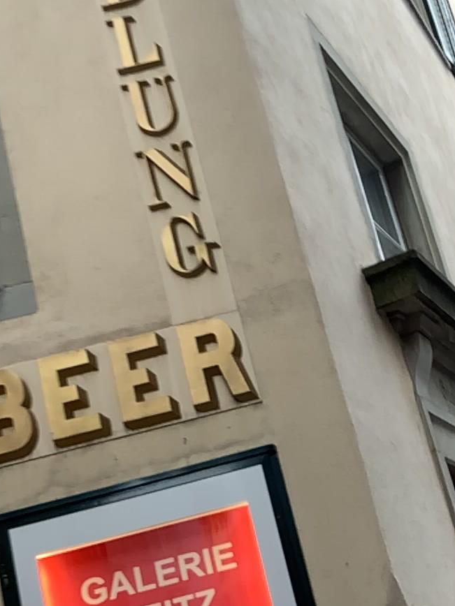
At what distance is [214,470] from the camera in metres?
4.04

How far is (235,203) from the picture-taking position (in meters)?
4.43

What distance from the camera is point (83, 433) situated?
163 inches

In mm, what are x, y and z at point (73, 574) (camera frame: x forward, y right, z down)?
(4017, -552, 975)

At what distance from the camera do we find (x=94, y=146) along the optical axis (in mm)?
4591

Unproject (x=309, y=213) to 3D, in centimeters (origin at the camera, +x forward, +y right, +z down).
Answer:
(473, 34, -37)

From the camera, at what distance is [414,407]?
4.85 meters

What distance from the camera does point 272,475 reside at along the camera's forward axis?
3987mm

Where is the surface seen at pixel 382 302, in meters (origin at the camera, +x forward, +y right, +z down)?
(4.88, 0.67, 0.00)

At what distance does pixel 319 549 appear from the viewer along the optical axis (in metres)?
3.87

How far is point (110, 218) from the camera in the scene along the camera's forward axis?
4.47 m

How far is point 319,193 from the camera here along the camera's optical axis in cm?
496
